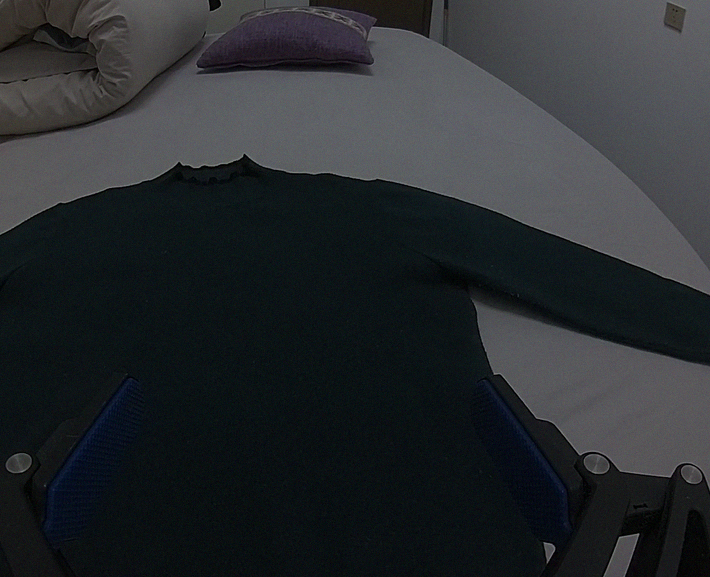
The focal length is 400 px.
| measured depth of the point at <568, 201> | 0.494m |
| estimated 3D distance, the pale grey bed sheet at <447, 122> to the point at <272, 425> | 0.587m |
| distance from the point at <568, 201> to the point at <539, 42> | 1.644m |
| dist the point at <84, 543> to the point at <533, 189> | 0.618m |
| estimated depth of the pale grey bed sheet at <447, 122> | 0.646m |
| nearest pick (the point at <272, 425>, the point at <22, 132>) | The point at <272, 425> |
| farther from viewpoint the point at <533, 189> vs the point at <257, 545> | The point at <533, 189> |
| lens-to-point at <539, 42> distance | 1.555m |
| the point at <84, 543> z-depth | 0.170m |
